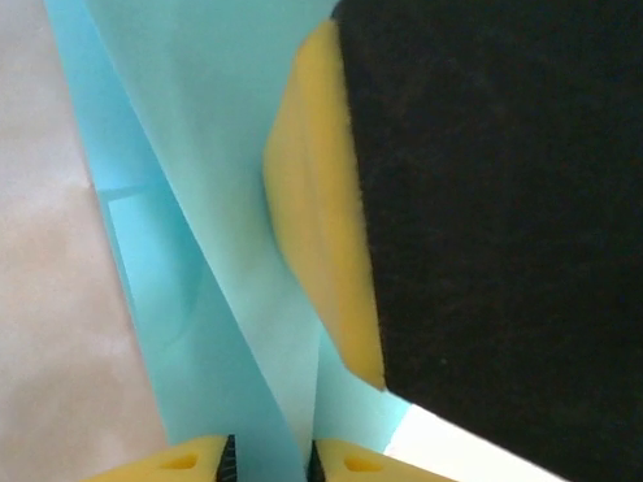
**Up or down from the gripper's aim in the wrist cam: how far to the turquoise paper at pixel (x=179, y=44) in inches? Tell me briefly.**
About 2.7 inches up.

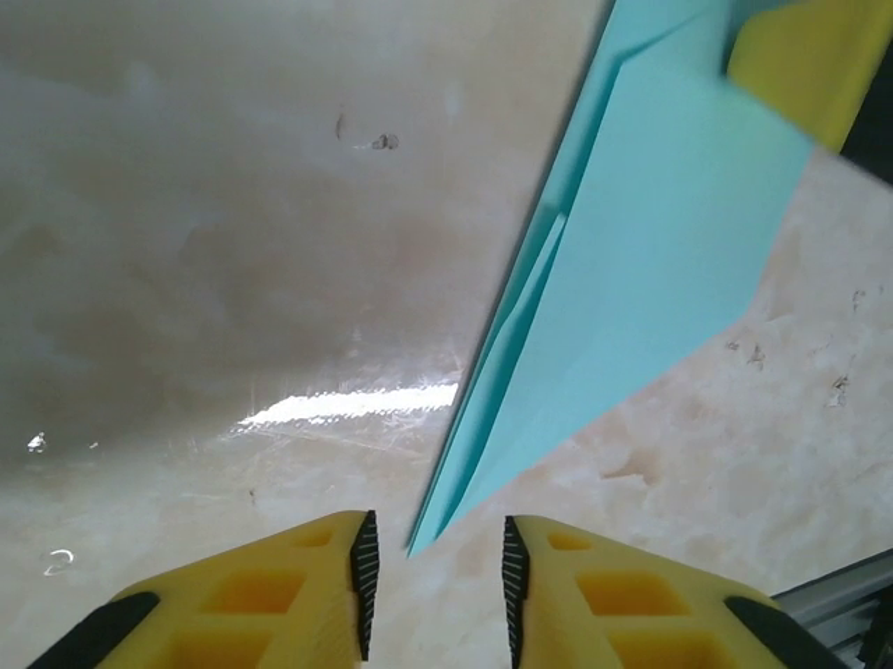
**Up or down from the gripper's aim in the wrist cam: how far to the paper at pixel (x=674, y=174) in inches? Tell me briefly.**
About 1.9 inches up.

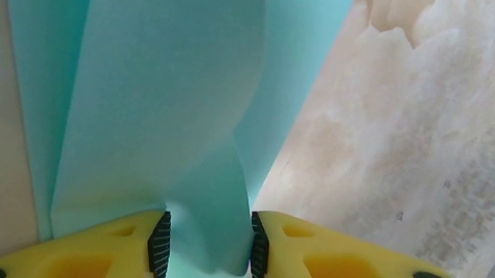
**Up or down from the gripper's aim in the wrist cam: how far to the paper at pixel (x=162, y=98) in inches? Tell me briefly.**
About 1.5 inches up.

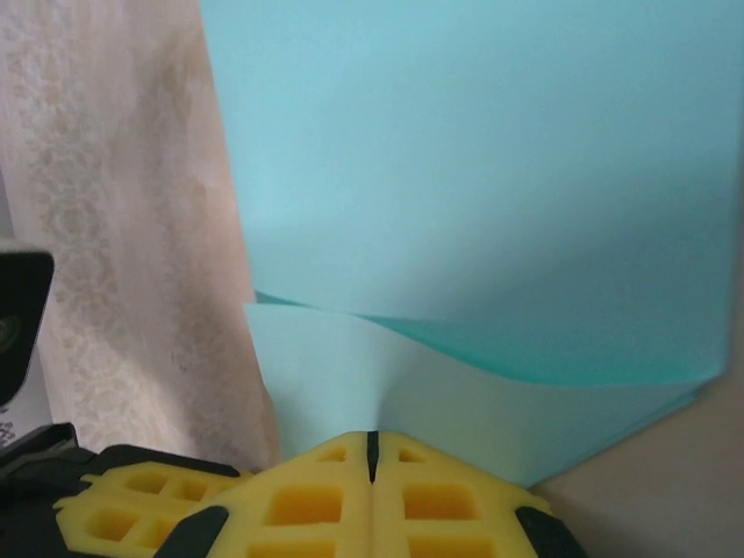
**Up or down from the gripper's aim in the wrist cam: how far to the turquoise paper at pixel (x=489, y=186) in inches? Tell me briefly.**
About 2.2 inches up.

